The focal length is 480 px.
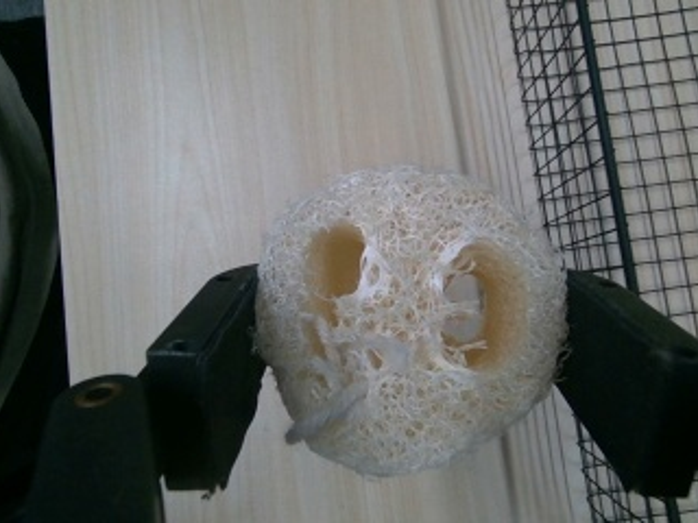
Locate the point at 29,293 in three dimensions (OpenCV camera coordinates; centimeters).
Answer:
(-21.7, 2.1, 32.5)

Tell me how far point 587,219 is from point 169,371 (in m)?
0.225

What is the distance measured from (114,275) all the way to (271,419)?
0.354 feet

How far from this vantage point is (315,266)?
85mm

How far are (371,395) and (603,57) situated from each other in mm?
244

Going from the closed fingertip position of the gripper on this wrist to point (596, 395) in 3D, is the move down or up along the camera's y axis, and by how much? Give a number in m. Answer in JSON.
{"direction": "down", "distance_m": 0.017}

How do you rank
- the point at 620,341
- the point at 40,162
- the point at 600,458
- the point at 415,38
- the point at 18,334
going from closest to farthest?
the point at 620,341
the point at 600,458
the point at 415,38
the point at 18,334
the point at 40,162

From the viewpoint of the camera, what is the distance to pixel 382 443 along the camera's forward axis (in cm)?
8.0

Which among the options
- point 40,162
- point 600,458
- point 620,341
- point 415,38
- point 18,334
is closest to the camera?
point 620,341

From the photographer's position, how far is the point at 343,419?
0.081 metres

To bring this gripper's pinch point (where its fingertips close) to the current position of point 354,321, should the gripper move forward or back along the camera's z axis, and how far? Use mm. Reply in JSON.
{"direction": "back", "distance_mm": 30}

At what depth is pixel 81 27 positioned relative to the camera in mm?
259

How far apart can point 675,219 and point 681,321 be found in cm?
5.1

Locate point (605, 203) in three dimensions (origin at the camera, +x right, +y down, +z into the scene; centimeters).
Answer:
(12.9, -2.9, 23.5)

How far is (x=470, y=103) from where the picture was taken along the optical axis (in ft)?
0.799

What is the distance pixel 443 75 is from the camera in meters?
0.246

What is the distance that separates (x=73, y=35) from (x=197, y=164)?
10.1cm

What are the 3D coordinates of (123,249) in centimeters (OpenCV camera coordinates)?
(-11.5, -0.6, 24.5)

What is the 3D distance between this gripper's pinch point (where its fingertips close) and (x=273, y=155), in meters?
0.155

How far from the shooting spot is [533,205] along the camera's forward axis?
0.777ft

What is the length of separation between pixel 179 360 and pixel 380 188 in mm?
44

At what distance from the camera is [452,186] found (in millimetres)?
86

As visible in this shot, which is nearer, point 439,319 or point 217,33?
point 439,319

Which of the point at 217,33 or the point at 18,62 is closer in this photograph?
the point at 217,33

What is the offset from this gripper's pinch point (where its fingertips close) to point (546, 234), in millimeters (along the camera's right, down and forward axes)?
(87, -20, 122)

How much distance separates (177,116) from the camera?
0.251 meters
